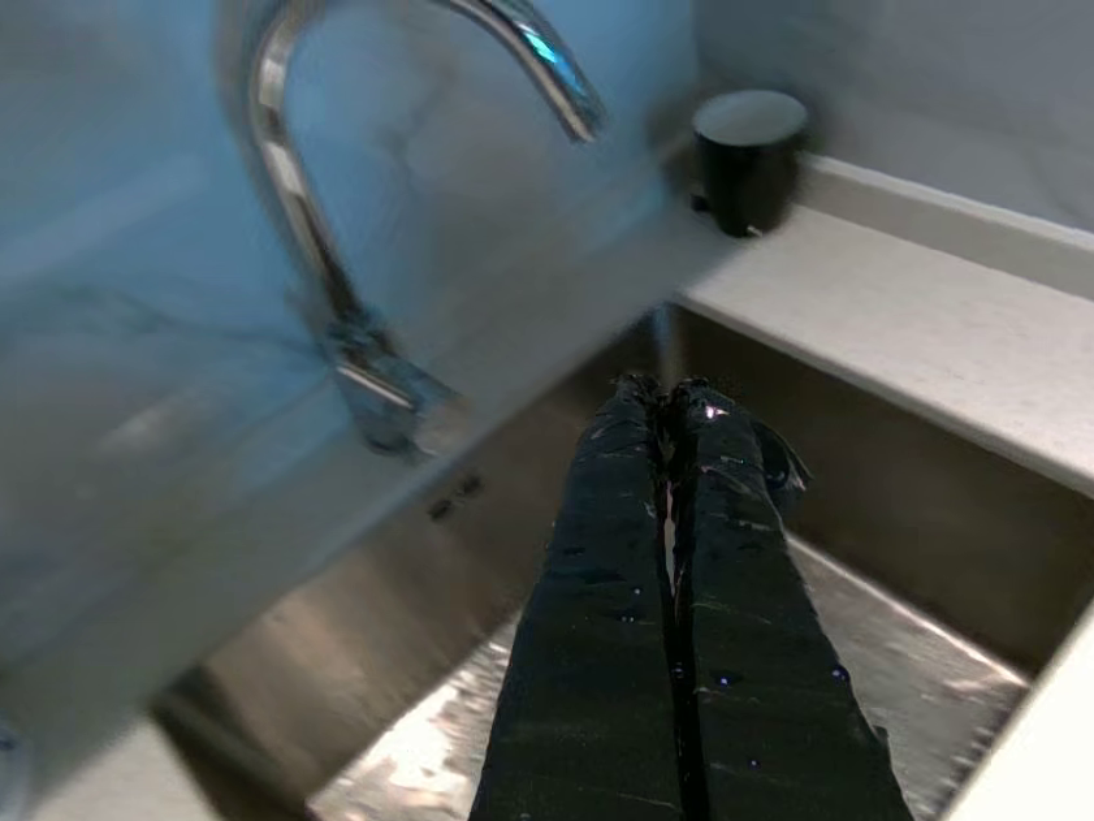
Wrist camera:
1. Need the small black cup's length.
About 11.8 centimetres
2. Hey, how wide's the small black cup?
About 8.4 centimetres
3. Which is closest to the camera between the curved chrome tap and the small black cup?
The curved chrome tap
